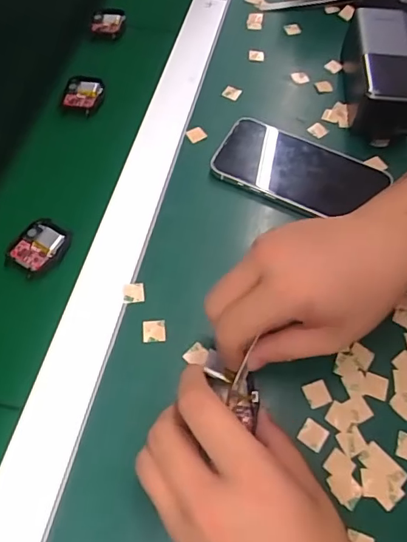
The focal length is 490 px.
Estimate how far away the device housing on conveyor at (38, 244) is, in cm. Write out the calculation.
Opposite edges: (59, 226), (27, 275)
Physical size parallel to the image plane: about 4.5 cm
Size in the image = sqrt((59 - 27)^2 + (275 - 226)^2) = 59 px
Distance = focal length * physical size / size in the image = 490 * 4.5 / 59 = 37.4 cm
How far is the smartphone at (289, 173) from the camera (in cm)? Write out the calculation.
Opposite edges: (221, 143), (367, 201)
Physical size parallel to the image plane: about 13.6 cm
Size in the image = sqrt((367 - 221)^2 + (201 - 143)^2) = 157 px
Distance = focal length * physical size / size in the image = 490 * 13.6 / 157 = 42.4 cm
